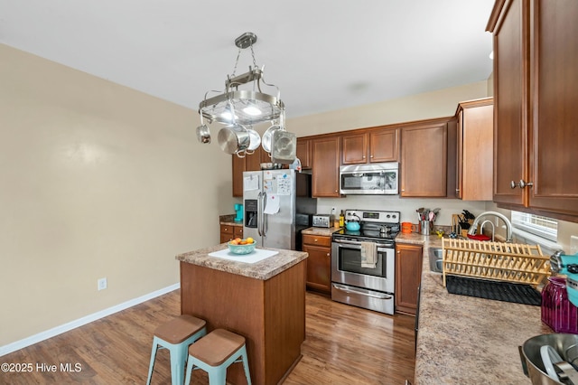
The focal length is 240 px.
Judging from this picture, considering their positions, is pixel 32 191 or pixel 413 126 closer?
pixel 32 191

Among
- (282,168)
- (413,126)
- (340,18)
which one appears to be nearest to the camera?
(340,18)

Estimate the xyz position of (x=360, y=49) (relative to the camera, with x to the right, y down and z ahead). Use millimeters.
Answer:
(649, -1294, 2137)

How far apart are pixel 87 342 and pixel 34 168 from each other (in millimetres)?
1722

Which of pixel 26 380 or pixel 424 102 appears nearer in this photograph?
pixel 26 380

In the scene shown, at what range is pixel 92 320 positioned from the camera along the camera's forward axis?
2609 mm

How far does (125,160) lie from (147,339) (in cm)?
202

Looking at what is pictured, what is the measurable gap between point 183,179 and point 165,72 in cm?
150

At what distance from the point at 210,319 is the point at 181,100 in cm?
291

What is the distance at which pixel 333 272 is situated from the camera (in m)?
3.01

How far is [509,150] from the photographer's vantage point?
1.01 metres

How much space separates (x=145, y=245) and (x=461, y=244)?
340 cm

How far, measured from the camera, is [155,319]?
2660 mm

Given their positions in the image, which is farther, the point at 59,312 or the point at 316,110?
the point at 316,110

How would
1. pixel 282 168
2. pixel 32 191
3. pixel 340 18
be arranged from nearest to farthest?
pixel 340 18 < pixel 32 191 < pixel 282 168

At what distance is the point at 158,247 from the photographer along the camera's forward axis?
128 inches

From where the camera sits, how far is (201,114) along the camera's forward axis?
6.22ft

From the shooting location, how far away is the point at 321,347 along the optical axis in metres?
2.16

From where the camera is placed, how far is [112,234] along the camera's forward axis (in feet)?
9.16

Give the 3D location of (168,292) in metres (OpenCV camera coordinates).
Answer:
(-1.72, 1.42, 3.37)

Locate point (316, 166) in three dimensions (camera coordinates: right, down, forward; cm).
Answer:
(41, -38, 350)

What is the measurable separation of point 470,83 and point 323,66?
1852 millimetres

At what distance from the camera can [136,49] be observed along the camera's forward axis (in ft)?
7.04
